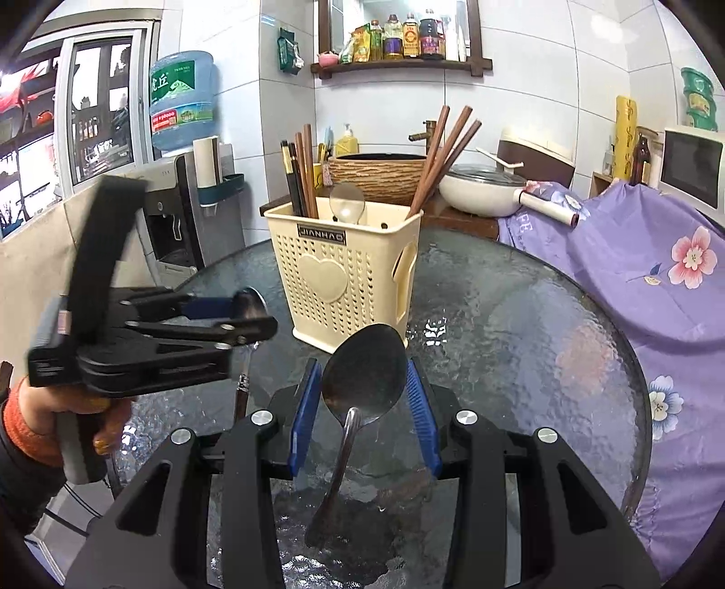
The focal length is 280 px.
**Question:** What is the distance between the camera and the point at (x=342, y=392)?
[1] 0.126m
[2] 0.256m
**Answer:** 1

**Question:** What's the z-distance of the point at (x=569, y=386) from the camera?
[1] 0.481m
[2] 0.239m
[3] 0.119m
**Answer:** 2

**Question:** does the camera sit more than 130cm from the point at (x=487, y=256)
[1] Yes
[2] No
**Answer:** 2

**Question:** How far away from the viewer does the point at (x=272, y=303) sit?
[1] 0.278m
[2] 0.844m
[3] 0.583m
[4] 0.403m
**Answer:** 4

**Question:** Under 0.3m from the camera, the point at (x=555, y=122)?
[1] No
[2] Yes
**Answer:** 1

